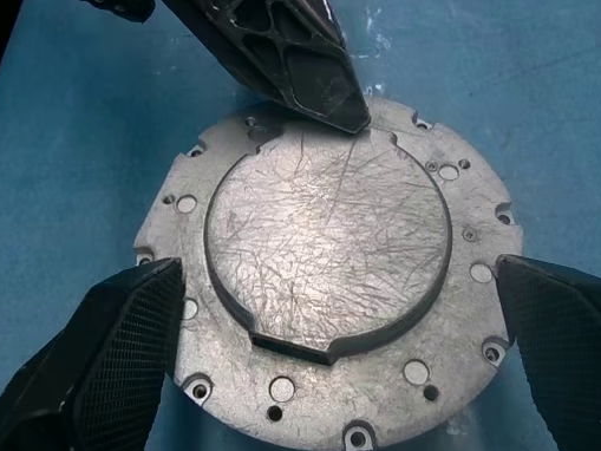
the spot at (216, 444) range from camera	129 millimetres
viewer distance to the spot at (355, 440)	89 millimetres
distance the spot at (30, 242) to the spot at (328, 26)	125 millimetres
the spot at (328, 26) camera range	114 millimetres
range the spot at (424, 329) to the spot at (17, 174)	160 millimetres
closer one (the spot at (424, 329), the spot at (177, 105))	the spot at (424, 329)
